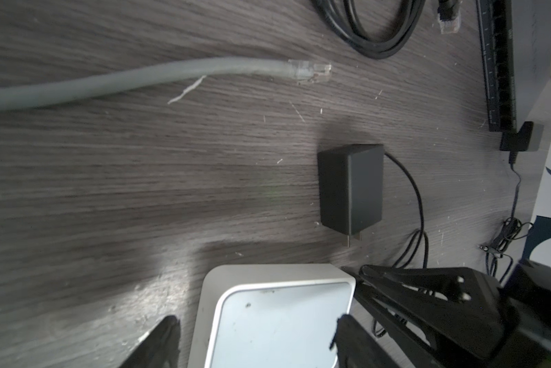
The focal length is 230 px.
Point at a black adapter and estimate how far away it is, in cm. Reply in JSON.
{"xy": [349, 165], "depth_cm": 13.4}
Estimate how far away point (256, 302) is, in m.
0.120
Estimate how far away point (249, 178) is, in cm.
13.1
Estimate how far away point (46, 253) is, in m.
0.092
